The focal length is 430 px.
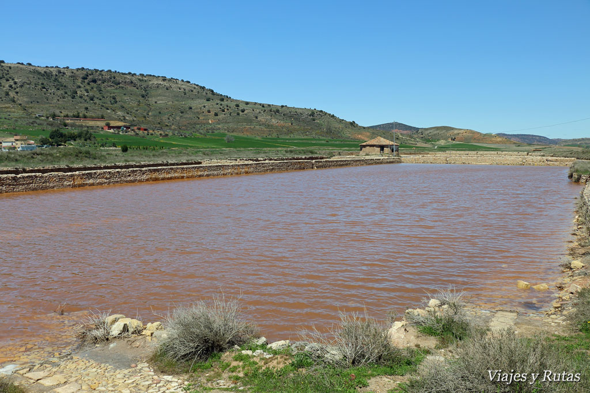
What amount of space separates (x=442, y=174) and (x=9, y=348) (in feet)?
129

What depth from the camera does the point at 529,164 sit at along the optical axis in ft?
174

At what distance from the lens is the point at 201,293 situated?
7.32 meters

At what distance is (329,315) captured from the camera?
255 inches

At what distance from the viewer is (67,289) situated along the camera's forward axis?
7531mm

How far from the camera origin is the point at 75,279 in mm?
8094

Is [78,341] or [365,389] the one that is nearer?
[365,389]

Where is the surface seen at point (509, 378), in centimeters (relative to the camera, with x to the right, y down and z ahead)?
(174, 148, 349)

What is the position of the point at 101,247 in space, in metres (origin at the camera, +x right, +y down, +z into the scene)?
(-4.79, 1.26, 10.64)

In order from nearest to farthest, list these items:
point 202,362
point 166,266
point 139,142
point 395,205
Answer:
1. point 202,362
2. point 166,266
3. point 395,205
4. point 139,142

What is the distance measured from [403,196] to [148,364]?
18.4 m

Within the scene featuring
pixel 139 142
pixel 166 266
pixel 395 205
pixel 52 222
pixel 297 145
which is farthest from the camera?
pixel 297 145

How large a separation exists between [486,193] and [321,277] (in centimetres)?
1838

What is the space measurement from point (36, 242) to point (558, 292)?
38.6 ft

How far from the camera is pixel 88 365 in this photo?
15.7 ft

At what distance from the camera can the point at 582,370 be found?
11.8 ft

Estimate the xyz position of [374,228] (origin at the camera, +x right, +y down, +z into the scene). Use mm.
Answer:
(2410, 974, 12961)

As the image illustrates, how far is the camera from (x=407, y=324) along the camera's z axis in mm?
5629

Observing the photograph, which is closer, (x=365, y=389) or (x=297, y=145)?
(x=365, y=389)

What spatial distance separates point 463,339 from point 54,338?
16.7 ft

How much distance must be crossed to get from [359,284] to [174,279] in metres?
3.45

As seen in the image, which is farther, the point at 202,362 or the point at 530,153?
the point at 530,153

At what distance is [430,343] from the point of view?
508 centimetres
